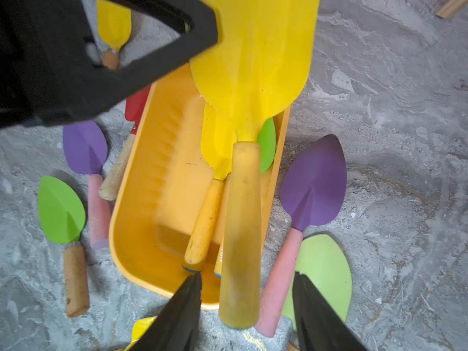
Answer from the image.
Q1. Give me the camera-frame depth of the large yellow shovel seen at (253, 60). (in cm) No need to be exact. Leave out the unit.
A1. 12

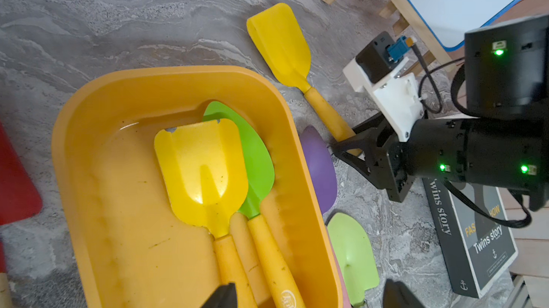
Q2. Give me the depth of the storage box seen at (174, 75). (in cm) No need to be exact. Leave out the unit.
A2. 19

